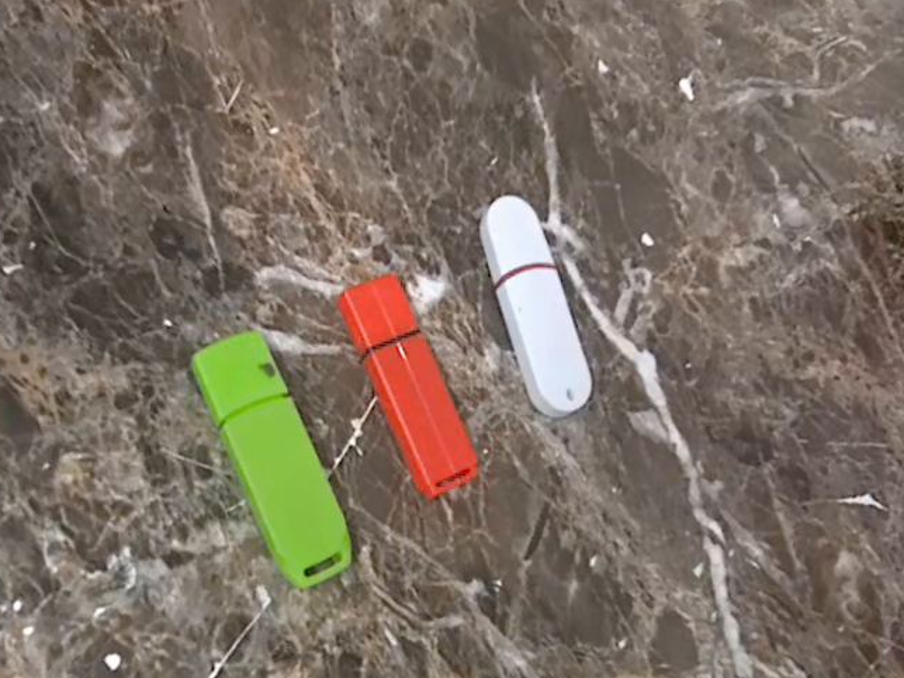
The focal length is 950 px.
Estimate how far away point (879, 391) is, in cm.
30.8
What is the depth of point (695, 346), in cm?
28.7
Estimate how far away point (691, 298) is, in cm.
29.1
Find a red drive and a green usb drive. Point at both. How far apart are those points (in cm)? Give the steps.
Red drive: at (376, 304), depth: about 24.7 cm
Green usb drive: at (235, 369), depth: about 22.9 cm
Difference in the image plane: about 3.8 cm
Depth difference = 24.7 - 22.9 = 1.8 cm
Straight-line distance = sqrt(difference in the image plane^2 + depth difference^2) = sqrt(3.8^2 + 1.8^2) = 4.2 cm
